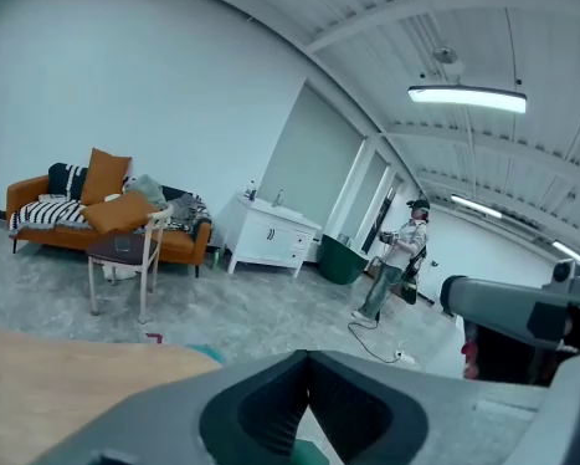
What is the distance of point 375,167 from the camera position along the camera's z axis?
3558 mm

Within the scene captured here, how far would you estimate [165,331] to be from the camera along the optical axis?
94.2 centimetres

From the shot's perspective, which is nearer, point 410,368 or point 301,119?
point 410,368

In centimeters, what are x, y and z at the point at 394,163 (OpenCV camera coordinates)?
(222.5, -155.3, 366.5)

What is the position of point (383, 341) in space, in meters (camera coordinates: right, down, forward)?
(1.002, 1.164, 1.673)

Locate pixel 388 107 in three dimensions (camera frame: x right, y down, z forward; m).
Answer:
(1.481, -2.007, 2.482)

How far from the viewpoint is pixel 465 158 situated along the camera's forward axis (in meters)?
2.40

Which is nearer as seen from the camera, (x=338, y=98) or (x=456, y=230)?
(x=338, y=98)

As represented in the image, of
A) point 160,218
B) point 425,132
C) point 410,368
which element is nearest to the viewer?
point 160,218

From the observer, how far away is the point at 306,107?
232.3 cm

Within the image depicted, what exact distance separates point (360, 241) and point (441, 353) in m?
2.91

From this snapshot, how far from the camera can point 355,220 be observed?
3.81 metres

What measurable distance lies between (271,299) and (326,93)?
273.8cm

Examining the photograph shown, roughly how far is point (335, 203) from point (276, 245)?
1.62m

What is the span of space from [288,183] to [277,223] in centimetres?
79.9

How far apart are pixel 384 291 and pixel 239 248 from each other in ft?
5.77

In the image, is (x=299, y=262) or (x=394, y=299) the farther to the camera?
(x=394, y=299)

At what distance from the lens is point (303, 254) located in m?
2.46

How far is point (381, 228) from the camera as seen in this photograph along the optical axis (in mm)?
4421

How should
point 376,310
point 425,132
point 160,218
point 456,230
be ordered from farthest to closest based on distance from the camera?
point 456,230 → point 425,132 → point 376,310 → point 160,218

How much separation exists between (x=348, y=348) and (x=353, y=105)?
130.12 inches

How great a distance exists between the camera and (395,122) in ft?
9.06

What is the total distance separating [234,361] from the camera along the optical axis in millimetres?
937
